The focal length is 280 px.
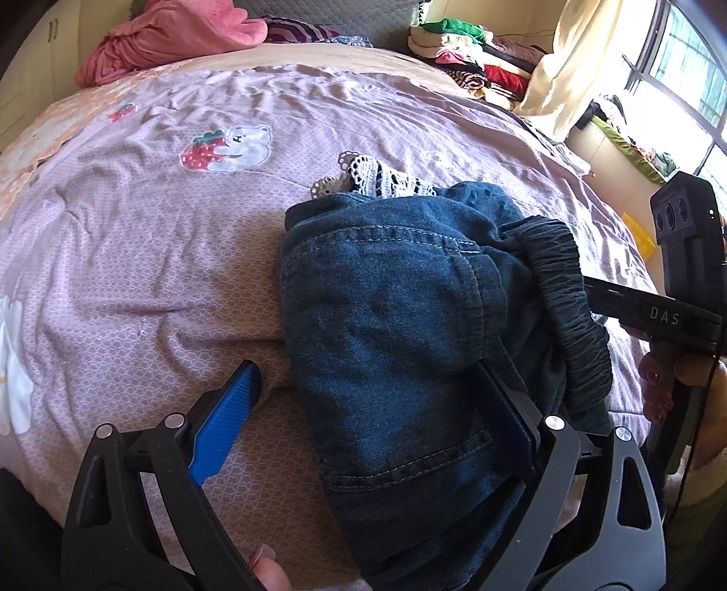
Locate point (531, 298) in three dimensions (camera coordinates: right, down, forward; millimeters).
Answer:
(75, 4, 107)

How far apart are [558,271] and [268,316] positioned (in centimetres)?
13.6

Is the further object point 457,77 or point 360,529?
point 457,77

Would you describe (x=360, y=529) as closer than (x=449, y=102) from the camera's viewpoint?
Yes

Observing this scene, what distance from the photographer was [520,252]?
0.117 meters

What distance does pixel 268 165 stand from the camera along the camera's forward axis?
201 millimetres

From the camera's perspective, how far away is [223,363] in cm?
11.0

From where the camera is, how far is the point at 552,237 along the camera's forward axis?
4.40 inches

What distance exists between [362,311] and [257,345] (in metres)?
0.055

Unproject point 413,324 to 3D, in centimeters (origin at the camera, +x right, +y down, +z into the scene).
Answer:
(1.7, 1.2, 9.3)

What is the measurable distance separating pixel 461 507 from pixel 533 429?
4.5 centimetres

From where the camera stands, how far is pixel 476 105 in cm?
51.4

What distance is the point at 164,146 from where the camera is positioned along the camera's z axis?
19.8 centimetres

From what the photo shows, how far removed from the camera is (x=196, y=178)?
0.181 m

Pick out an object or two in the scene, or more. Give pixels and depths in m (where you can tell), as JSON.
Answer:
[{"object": "folded denim pants", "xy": [400, 326], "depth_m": 0.093}, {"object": "bed", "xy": [137, 255], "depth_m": 0.131}, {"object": "white lace hem", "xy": [377, 178]}]

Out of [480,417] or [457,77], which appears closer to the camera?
[480,417]

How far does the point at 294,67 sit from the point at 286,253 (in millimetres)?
573

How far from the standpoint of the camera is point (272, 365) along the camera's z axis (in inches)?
4.49
